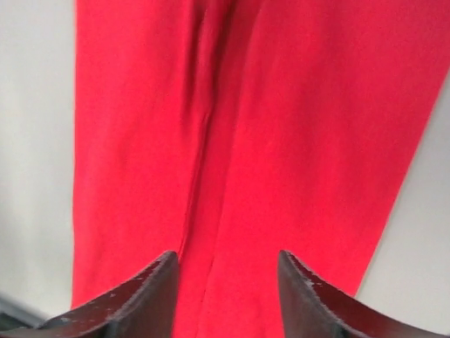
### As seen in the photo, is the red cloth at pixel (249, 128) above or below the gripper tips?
In the photo, the red cloth at pixel (249, 128) is above the gripper tips.

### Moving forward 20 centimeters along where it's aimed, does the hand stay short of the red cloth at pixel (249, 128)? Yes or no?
no

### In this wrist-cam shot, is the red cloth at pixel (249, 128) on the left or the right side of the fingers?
Right, judging by the image.

